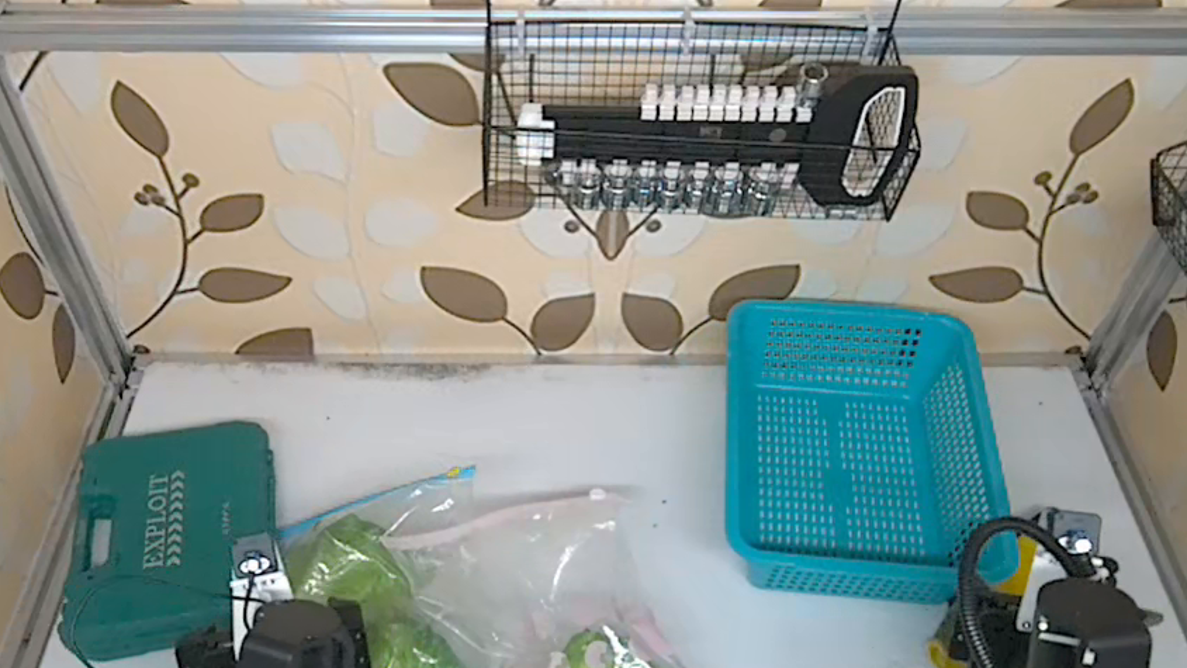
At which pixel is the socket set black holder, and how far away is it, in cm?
(845, 132), 84.9 cm
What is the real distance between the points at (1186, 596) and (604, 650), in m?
0.655
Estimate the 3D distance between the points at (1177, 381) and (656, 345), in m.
0.585
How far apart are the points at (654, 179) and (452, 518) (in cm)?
35.2
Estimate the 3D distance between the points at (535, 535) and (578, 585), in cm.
6.7
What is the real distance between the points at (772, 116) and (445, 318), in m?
0.505
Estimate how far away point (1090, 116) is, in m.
1.014
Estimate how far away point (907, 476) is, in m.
1.117
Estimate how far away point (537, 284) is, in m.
1.179
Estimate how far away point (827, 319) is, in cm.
114.0
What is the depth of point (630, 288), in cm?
119.0
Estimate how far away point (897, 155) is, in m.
0.868
